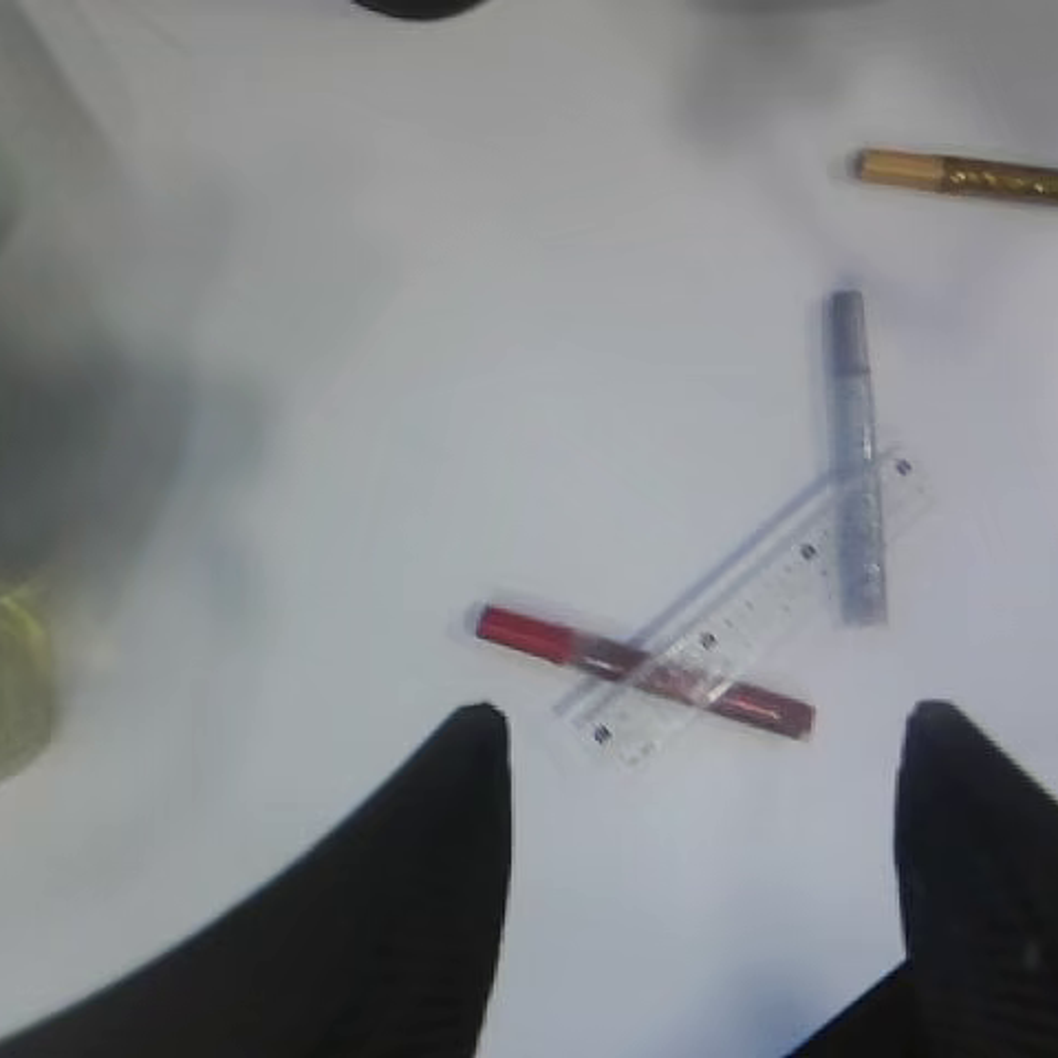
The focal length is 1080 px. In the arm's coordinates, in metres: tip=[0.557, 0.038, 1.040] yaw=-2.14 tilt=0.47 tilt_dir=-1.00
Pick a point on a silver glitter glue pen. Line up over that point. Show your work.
Silver glitter glue pen: pixel (849, 373)
Going straight down, the gripper lands at: (539, 619)
Offset right in the picture ~ 0.114 m
Offset up in the picture ~ 0.092 m
Picture right, in the arm's axes = (cos(yaw), sin(yaw)) = (cos(-2.14), sin(-2.14)) = (-0.539, -0.842)
Picture up, in the arm's axes = (-sin(yaw), cos(yaw)) = (0.842, -0.539)
Move = offset right * picture right + offset up * picture up = 0.114 * (-0.539, -0.842) + 0.092 * (0.842, -0.539) = (0.016, -0.146) m
Target = tip + move = (0.557, 0.038) + (0.016, -0.146) = (0.573, -0.108) m
Distance to move = sqrt(0.016**2 + (-0.146)**2) = 0.147 m
Lined up before moving (within 0.02 m)? 0.147 >= 0.02, so no
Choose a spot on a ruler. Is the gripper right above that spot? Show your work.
Ruler: pixel (781, 578)
Going straight down, the gripper lands at: (539, 619)
Offset right in the picture ~ 0.092 m
Offset up in the picture ~ 0.015 m
Picture right, in the arm's axes = (cos(yaw), sin(yaw)) = (cos(-2.14), sin(-2.14)) = (-0.539, -0.842)
Picture up, in the arm's axes = (-sin(yaw), cos(yaw)) = (0.842, -0.539)
Move = offset right * picture right + offset up * picture up = 0.092 * (-0.539, -0.842) + 0.015 * (0.842, -0.539) = (-0.037, -0.086) m
Target = tip + move = (0.557, 0.038) + (-0.037, -0.086) = (0.520, -0.048) m
Distance to move = sqrt((-0.037)**2 + (-0.086)**2) = 0.094 m
Lined up (within 0.02 m)? 0.094 >= 0.02, so no
